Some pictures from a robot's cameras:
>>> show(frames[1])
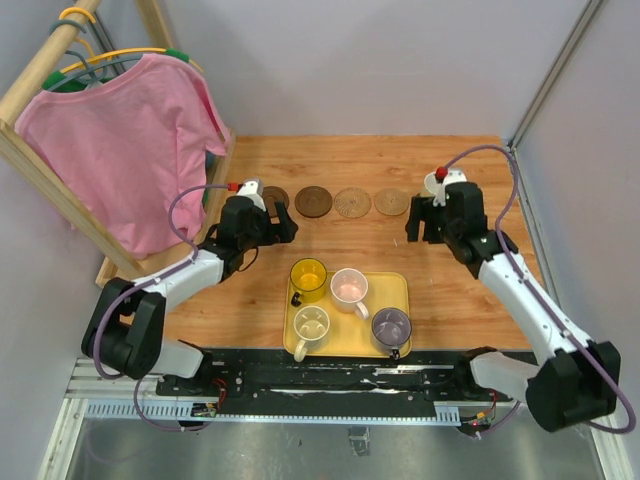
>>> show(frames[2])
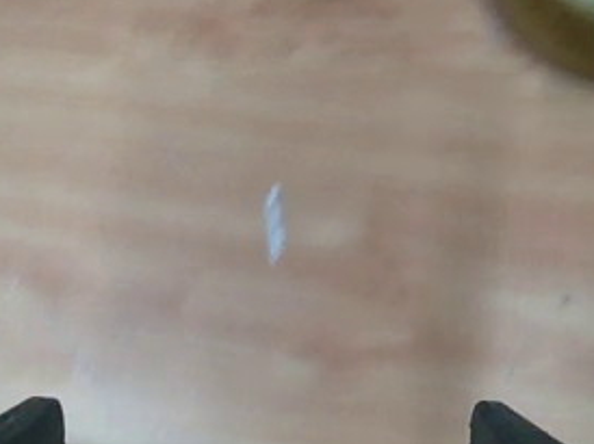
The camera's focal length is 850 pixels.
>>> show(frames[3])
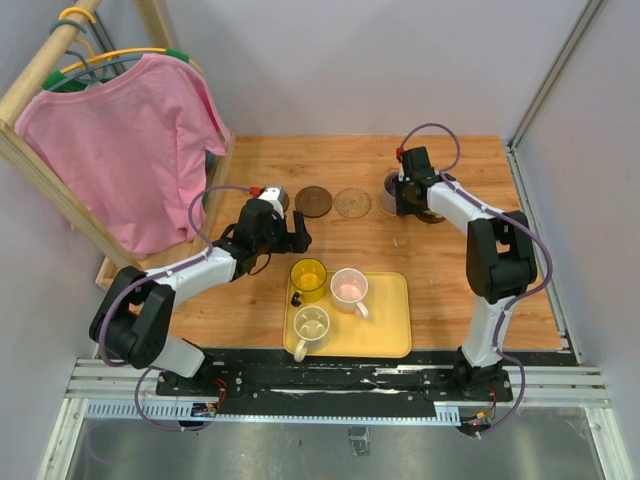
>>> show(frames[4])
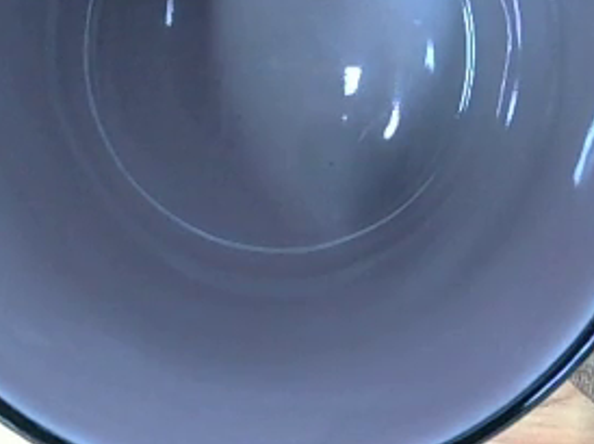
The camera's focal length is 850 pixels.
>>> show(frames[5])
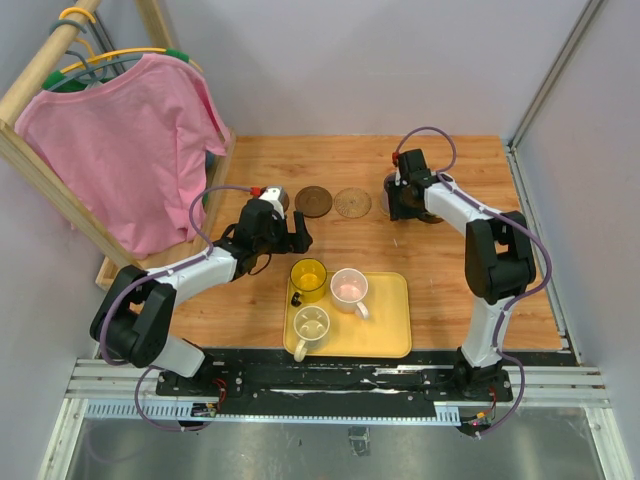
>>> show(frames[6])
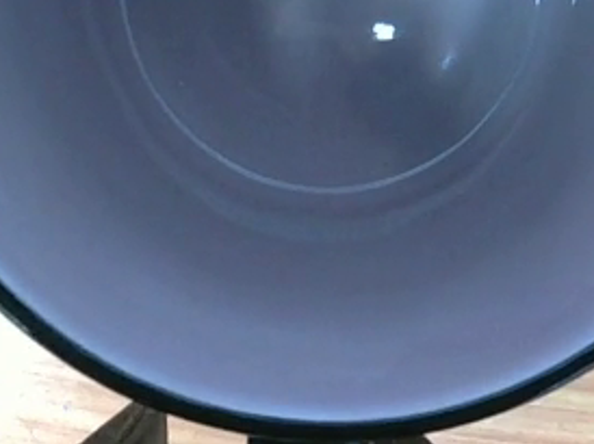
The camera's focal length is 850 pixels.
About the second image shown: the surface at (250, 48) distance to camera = 32.3 cm
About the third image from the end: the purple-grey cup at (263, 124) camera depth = 14.1 cm
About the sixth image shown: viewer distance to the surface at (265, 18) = 15.0 cm
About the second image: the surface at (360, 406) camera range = 29.9 cm
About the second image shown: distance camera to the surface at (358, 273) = 30.6 cm
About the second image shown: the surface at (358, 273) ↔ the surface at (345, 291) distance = 0.8 cm
